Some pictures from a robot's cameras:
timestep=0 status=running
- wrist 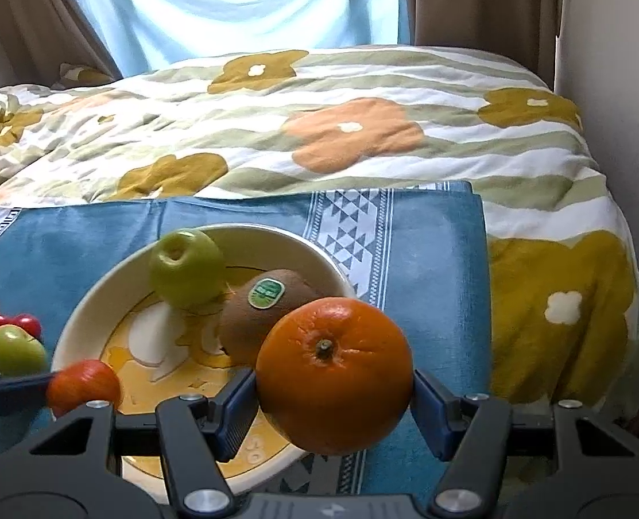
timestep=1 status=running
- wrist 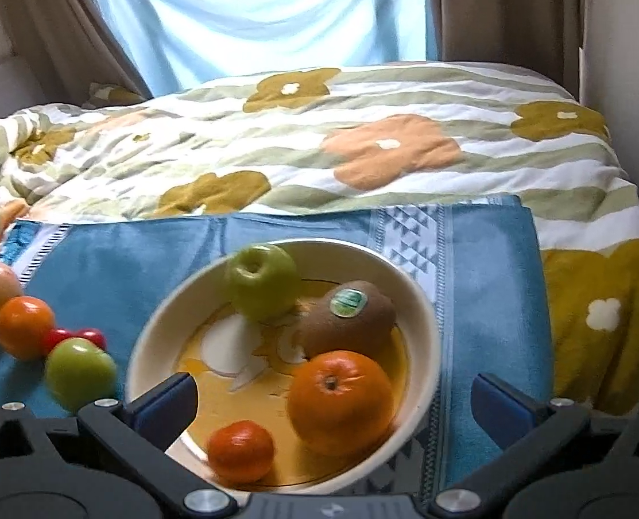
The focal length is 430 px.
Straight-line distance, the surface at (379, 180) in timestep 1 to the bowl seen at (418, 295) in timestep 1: 553 mm.
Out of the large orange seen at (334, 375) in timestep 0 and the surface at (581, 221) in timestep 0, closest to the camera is the large orange seen at (334, 375) in timestep 0.
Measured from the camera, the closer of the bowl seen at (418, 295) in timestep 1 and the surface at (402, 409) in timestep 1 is the surface at (402, 409) in timestep 1.
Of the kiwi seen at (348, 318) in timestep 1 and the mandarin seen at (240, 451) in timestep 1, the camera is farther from the kiwi.
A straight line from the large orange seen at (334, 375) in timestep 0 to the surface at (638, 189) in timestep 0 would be 961 mm long.
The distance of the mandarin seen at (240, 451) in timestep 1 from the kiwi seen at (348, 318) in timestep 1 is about 101 mm.
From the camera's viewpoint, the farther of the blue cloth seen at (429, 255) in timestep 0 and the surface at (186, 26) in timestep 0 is the surface at (186, 26) in timestep 0.
